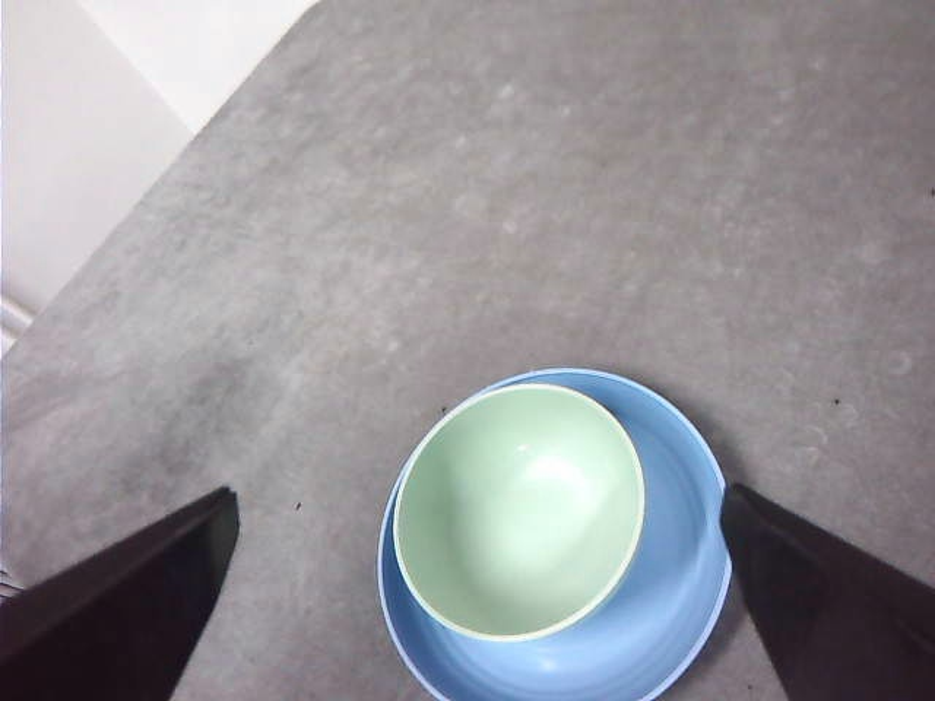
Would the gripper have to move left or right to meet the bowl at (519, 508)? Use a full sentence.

From the hand's current position, the bowl at (519, 508) is to the right.

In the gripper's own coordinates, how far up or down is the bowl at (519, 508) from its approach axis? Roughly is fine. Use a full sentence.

The TCP, moving up or down in the end effector's frame to center on the bowl at (519, 508), needs to go 0.16 m down.

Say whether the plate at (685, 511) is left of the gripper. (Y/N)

N

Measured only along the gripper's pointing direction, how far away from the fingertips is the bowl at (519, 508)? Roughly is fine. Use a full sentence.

Measured along the approach axis, the fingertips are short of the bowl at (519, 508) by 0.23 m.

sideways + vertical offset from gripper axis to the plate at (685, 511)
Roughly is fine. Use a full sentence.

The sideways and vertical offset from the gripper's axis to the plate at (685, 511) is 0.11 m right and 0.14 m down.

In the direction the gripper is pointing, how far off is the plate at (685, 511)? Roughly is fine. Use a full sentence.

In the gripper's forward direction, the gap from the tips to the plate at (685, 511) measures 0.20 m.

